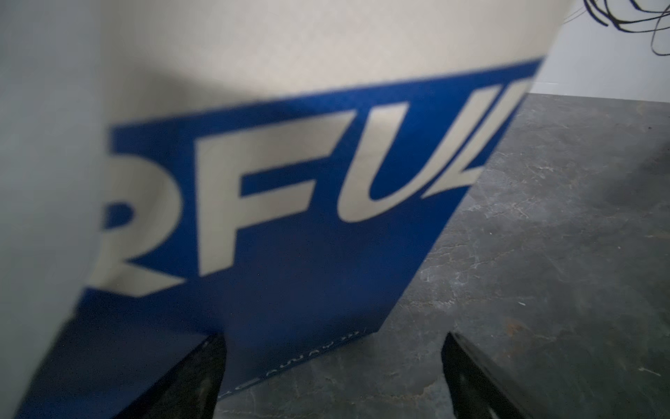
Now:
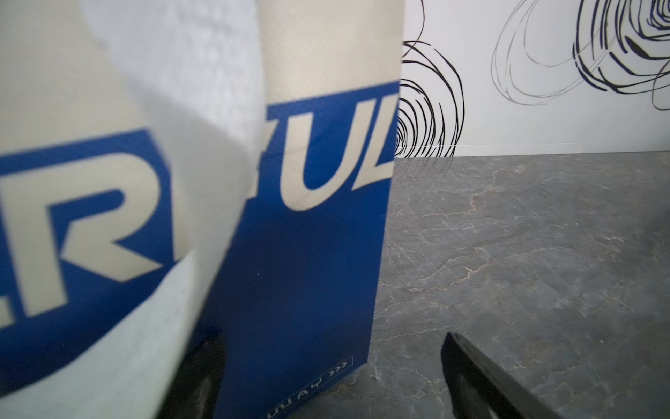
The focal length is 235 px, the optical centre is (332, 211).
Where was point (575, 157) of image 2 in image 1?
[555, 99]
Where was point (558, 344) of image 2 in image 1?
[457, 231]
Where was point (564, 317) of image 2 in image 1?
[471, 216]
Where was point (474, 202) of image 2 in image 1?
hidden
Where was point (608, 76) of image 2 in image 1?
[612, 9]
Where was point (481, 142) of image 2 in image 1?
hidden
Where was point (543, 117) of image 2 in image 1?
hidden
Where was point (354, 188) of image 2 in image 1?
moved
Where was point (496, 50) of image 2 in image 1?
out of view
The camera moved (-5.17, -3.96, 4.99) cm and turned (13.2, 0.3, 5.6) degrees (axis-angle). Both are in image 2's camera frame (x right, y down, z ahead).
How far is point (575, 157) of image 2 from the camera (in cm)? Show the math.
Same point in image 1: (555, 99)
Lens distortion: small
With the camera's turn undone = (555, 99) rotated by (-13.2, -0.3, -5.6) degrees = (526, 141)
Parallax in x = 526 - 575 = -49 px
Pixels from centre = 526 - 332 = 194 px
Depth = (focal length · move right - pixels from centre · move ahead) / parallax = (235 · (-5.17) - 194 · 4.99) / (-49) = (-1214.95 - 968.06) / (-49) = -2183.01 / (-49) = 44.6 cm
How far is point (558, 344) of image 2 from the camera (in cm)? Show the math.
Same point in image 1: (457, 231)
Lens distortion: small, but non-square pixels can throw off triangulation
Estimated depth ≈ 19.7 cm
